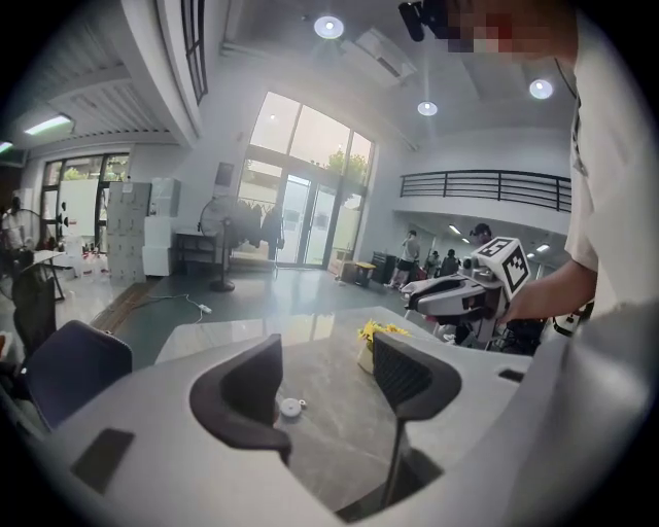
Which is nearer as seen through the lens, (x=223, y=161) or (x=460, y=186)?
(x=223, y=161)

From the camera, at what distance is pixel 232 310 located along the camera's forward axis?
180.3cm

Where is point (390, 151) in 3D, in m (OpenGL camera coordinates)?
(2.230, 3.840, -4.567)

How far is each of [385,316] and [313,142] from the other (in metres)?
4.41

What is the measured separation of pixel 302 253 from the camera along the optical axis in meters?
4.26

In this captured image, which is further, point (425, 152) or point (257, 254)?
point (425, 152)

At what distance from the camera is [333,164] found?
13.025 ft

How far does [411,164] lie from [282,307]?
243.75 inches

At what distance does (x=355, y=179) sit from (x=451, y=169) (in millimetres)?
3028

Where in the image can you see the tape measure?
[291,408]

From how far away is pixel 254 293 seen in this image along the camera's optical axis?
94.81 inches

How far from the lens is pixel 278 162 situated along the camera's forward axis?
127.00 inches

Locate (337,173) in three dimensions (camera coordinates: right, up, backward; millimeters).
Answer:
(287, 2521, -4112)

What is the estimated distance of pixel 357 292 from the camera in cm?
350.3

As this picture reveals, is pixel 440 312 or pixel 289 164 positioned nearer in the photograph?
pixel 440 312

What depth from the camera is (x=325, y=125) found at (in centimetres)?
351.5

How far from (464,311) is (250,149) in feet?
13.42

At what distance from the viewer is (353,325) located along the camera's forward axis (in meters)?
0.77
